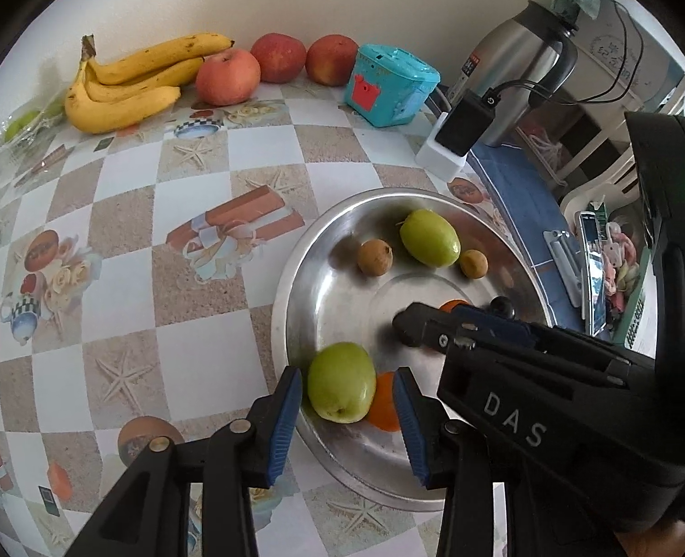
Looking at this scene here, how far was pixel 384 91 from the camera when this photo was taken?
244 millimetres

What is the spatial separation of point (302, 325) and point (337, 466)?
3.21 inches

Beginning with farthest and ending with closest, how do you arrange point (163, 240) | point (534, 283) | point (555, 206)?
point (555, 206) → point (534, 283) → point (163, 240)

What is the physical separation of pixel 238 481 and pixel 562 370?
0.306 feet

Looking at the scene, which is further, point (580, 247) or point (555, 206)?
point (555, 206)

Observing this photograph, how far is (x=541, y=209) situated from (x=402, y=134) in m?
0.24

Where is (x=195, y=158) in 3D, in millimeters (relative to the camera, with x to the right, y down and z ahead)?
(-128, -108, 206)

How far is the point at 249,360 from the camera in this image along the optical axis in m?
0.16

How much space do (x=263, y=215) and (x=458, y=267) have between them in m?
0.17

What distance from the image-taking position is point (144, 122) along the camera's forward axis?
0.21 m

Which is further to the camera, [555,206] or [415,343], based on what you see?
[555,206]

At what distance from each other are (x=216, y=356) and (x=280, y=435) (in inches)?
3.75

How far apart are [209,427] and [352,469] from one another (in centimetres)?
8.8

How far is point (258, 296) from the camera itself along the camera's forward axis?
177 millimetres

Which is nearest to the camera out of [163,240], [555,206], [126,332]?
[126,332]

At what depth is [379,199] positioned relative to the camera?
19.7cm

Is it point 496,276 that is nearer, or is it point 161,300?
point 161,300

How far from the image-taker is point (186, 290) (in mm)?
165

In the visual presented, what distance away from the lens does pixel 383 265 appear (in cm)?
18.8

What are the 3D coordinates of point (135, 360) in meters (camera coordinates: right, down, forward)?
(-0.133, 0.050, 0.137)

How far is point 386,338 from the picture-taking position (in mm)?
188

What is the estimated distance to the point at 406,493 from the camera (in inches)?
4.79

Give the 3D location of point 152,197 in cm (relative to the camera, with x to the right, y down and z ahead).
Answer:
(-15.3, -6.9, 18.2)
